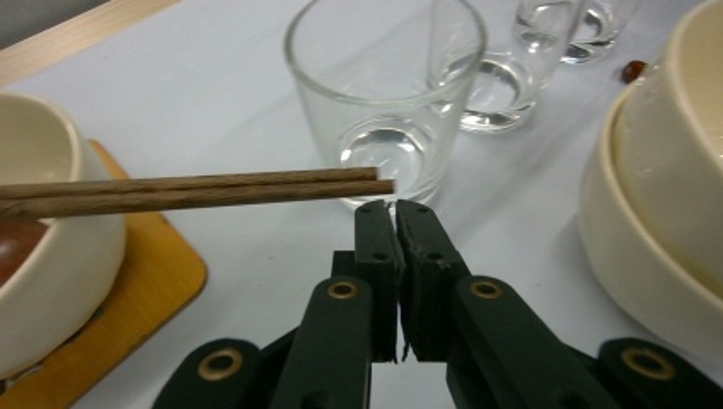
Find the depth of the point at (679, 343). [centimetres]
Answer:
12.3 centimetres
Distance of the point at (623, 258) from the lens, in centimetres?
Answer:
12.3 centimetres
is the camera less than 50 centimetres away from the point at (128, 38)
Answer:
yes
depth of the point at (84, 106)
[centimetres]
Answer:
25.0 centimetres
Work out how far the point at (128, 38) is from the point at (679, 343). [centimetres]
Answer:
37.9 centimetres
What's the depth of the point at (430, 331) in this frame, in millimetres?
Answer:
78 millimetres
